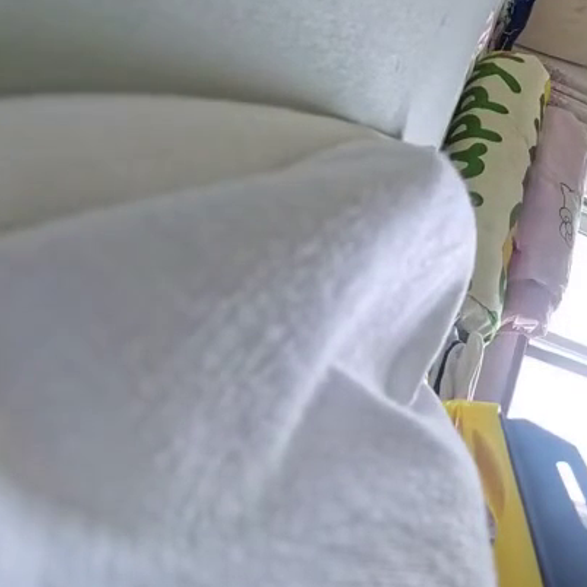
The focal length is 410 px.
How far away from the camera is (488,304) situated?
128.7cm

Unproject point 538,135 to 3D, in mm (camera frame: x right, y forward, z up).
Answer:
(939, 1484, 722)

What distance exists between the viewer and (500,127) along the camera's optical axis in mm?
1379

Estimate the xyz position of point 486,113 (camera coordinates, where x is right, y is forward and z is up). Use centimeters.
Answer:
(65.9, 140.4, 72.0)

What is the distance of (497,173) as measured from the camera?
1.337 meters

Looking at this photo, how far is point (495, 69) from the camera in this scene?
1473 millimetres

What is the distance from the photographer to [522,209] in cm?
145.3

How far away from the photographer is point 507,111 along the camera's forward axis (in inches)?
55.29

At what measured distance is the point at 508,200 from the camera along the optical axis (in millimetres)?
1347

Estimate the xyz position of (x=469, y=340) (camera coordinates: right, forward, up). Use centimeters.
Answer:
(38.7, 85.7, -9.8)

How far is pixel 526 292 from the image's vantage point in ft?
4.598

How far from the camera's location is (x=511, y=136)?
1.385 metres
